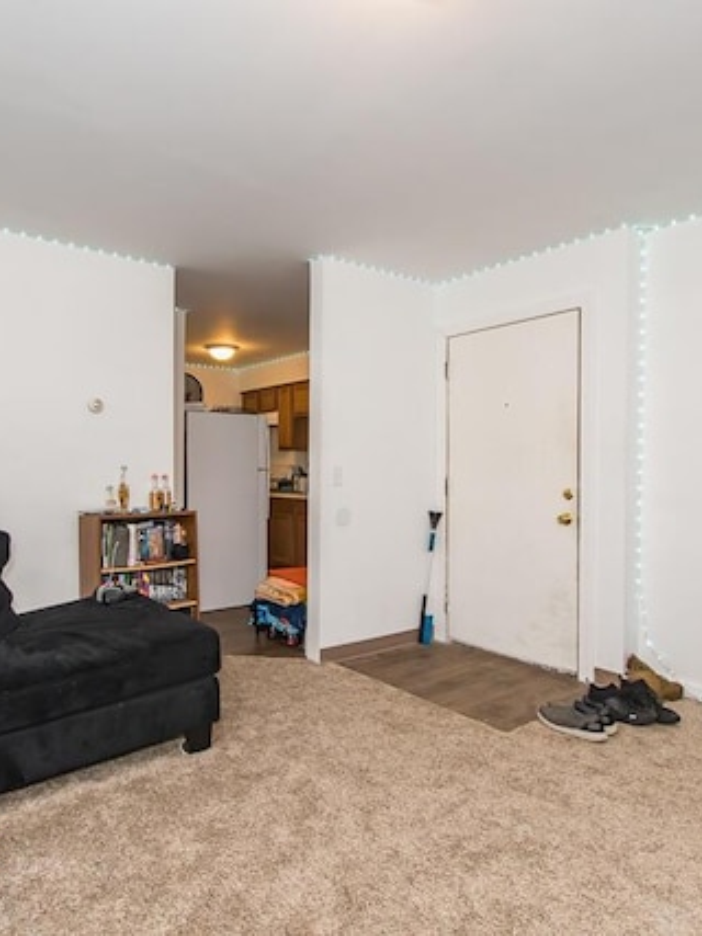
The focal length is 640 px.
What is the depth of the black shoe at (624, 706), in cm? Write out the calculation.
Edges: (588, 687), (653, 724)
Actual size parallel to the image plane ≈ 35.5 cm
Size in the image = √((653 - 588)² + (724 - 687)²) = 75 px
Distance from the camera = focal length · actual size / size in the image = 640 · 35.5 / 75 = 302.9 cm
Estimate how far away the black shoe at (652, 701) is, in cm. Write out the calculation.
Edges: (620, 681), (680, 721)
Actual size parallel to the image plane ≈ 34.5 cm
Size in the image = √((680 - 620)² + (721 - 681)²) = 72 px
Distance from the camera = focal length · actual size / size in the image = 640 · 34.5 / 72 = 306.7 cm
